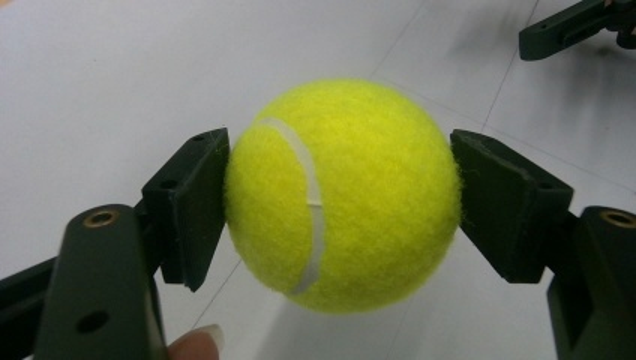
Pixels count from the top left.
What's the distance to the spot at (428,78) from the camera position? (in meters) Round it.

Approximately 0.26 m.

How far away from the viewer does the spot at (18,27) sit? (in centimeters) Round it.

The camera is 26 cm from the spot at (18,27).

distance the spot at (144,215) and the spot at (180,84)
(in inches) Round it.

8 in

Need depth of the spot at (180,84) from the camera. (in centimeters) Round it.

Somewhere near 24 cm.

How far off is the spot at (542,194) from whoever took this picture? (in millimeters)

Approximately 74 mm.

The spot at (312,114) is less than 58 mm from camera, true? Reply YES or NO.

NO

